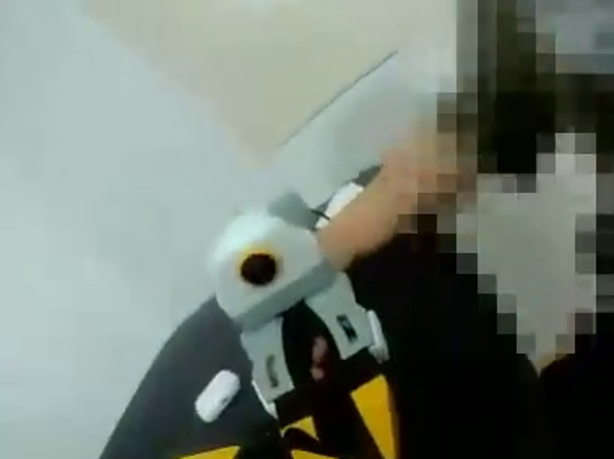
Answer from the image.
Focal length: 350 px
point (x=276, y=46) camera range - 632 millimetres
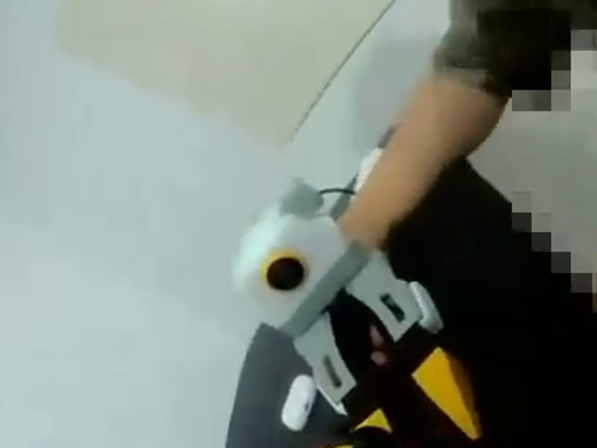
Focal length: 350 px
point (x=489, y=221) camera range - 208 millimetres
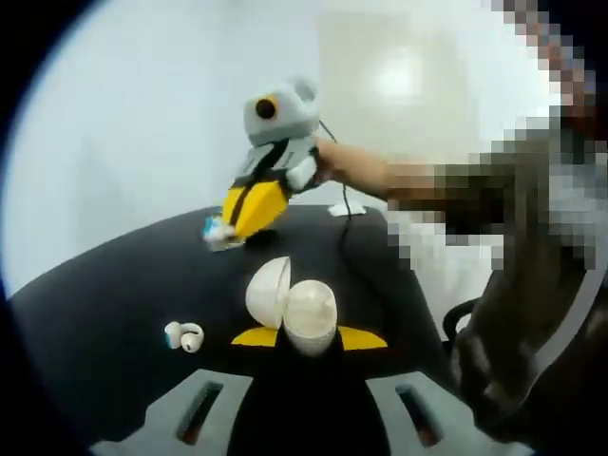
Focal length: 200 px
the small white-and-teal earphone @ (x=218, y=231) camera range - 128 millimetres
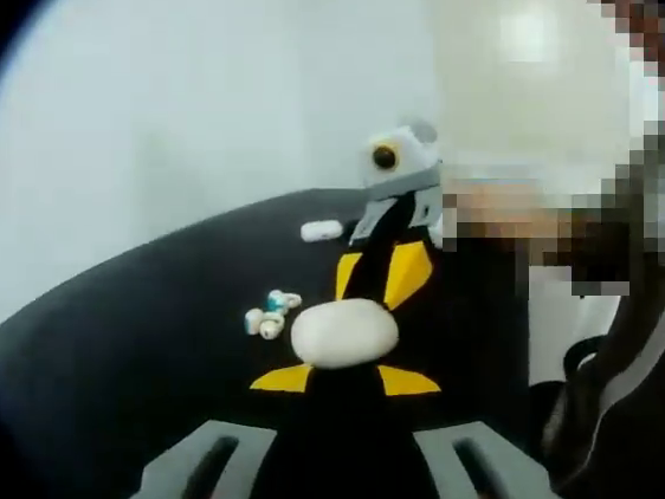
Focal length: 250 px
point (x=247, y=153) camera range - 692 millimetres
